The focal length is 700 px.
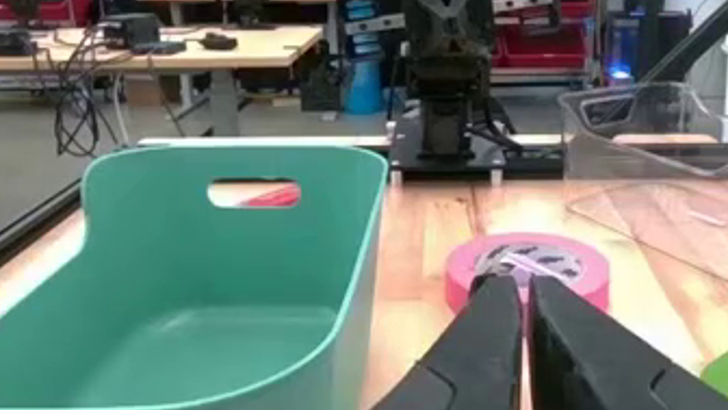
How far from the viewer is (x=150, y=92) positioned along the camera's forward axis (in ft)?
12.076

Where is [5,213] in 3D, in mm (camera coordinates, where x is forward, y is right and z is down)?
(3215, -1509, 34)

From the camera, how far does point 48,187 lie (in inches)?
136.82

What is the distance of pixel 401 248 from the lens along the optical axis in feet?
1.962

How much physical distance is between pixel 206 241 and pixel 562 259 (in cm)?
25.1

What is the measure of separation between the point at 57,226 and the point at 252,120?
9.150ft

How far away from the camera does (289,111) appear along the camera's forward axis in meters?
3.420

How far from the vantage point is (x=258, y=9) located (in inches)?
102.59

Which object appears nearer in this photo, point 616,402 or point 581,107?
point 616,402

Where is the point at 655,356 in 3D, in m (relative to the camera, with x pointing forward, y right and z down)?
(0.074, 0.032, 0.017)

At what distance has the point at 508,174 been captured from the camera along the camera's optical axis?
75.7 centimetres

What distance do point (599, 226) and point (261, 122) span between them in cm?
292.2

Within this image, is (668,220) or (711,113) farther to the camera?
(711,113)

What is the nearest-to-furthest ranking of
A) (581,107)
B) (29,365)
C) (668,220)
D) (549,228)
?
(29,365)
(668,220)
(549,228)
(581,107)

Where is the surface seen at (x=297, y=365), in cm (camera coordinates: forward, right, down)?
(22.3, -2.0, 4.9)

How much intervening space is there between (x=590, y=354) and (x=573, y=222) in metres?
0.582

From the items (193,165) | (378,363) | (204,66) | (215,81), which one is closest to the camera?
(378,363)

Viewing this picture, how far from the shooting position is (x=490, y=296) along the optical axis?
3.76 inches

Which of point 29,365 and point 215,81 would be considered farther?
point 215,81

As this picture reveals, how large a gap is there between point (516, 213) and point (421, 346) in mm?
250

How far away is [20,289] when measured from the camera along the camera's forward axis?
1.856 ft

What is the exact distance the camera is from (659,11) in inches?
144.15

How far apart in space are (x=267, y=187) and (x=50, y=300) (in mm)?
167
